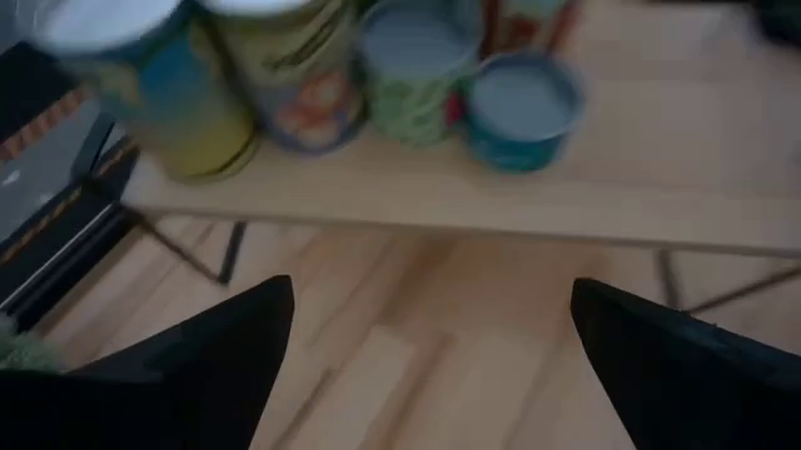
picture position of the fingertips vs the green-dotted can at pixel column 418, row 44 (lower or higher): lower
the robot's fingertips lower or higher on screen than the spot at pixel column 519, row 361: higher
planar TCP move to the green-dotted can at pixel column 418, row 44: 2 mm to the left and 74 mm up
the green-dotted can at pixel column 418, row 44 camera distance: 216 mm
